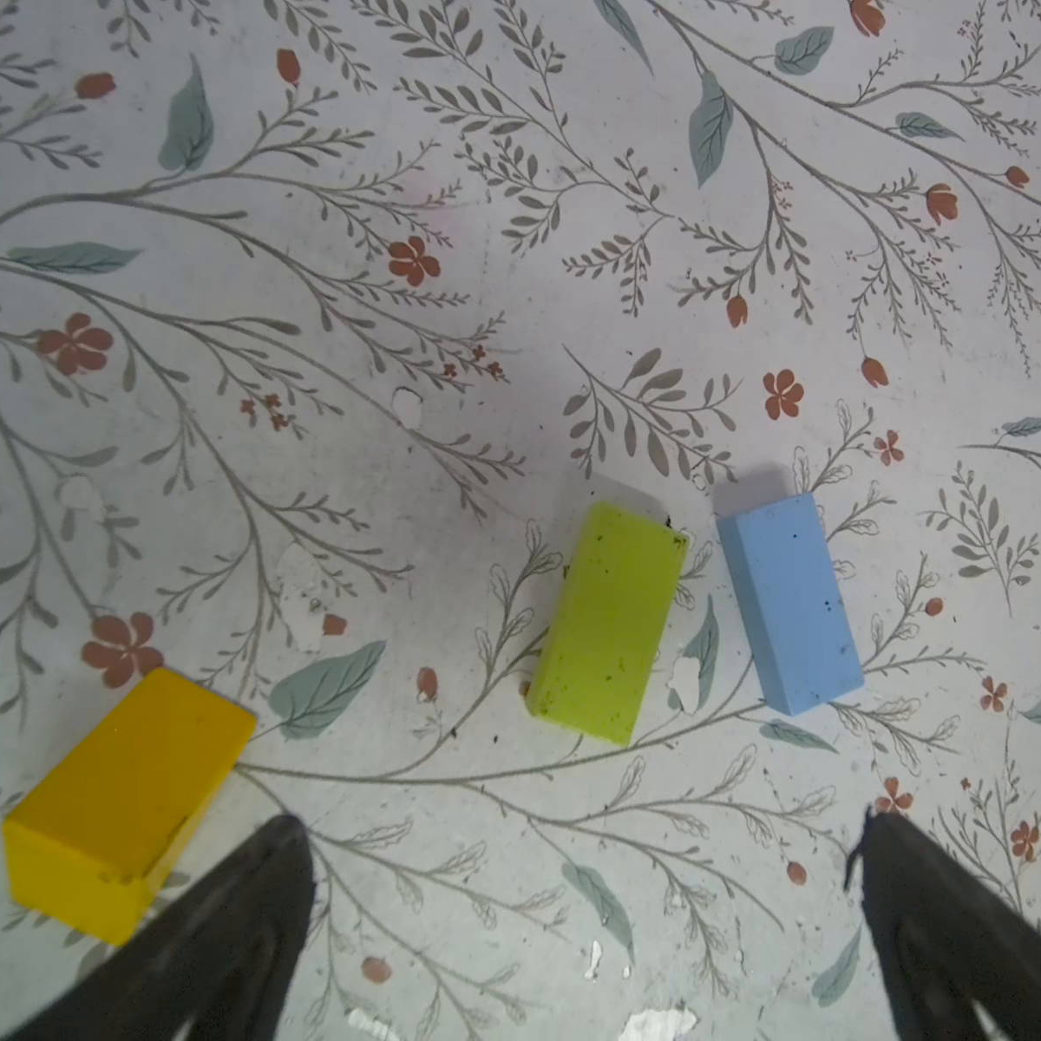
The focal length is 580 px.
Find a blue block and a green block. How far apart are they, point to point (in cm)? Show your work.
Blue block: at (790, 601), depth: about 18.3 cm
Green block: at (608, 621), depth: about 16.8 cm
Offset in the image plane: about 5.7 cm
Depth offset = 18.3 - 16.8 = 1.5 cm
Distance = sqrt(offset in the image plane^2 + depth offset^2) = sqrt(5.7^2 + 1.5^2) = 5.9 cm
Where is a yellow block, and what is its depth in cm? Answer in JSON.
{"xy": [124, 799], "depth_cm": 13.1}
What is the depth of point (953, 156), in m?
0.23
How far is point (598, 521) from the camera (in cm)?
17.1
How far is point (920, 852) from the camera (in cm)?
8.0
